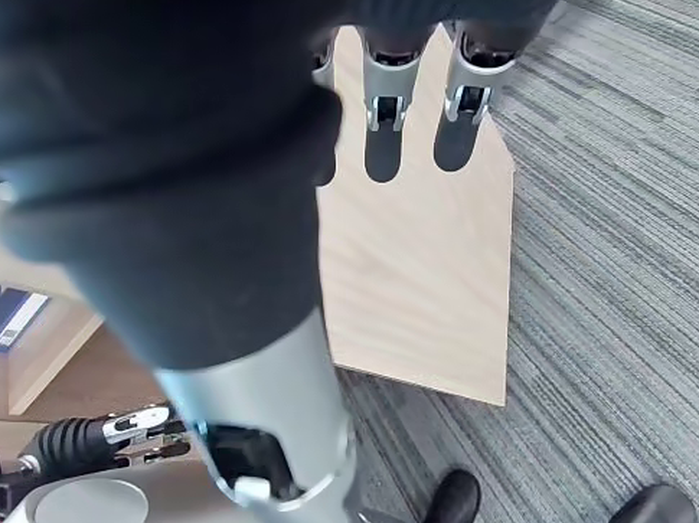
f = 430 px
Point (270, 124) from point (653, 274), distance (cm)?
around 74.9 cm
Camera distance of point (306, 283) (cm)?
around 10.3 cm
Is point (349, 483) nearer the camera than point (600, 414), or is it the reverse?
point (349, 483)
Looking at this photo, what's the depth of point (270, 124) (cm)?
around 6.6 cm
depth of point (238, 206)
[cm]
around 7.0 cm
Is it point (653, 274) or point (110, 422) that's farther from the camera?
point (653, 274)
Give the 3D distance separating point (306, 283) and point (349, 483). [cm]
around 11.8 cm
